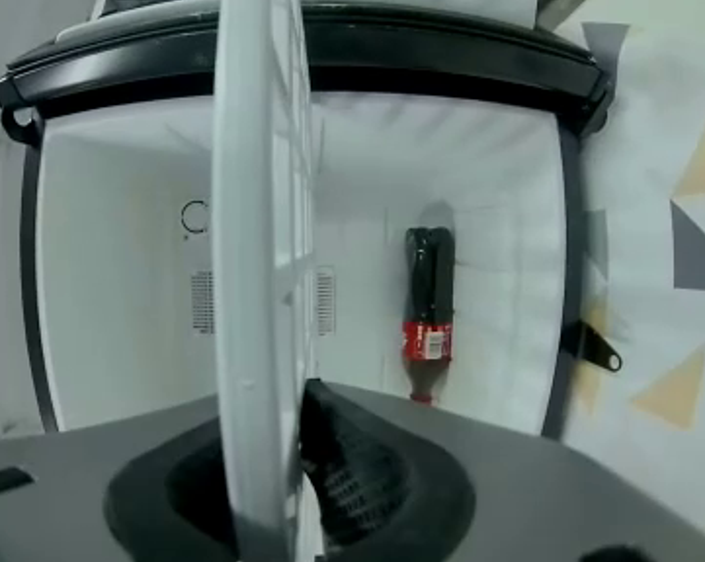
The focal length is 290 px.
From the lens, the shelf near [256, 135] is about 5.3 centimetres away.
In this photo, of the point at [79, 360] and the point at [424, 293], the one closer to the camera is the point at [79, 360].
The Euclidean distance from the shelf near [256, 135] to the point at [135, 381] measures 35.2 centimetres.
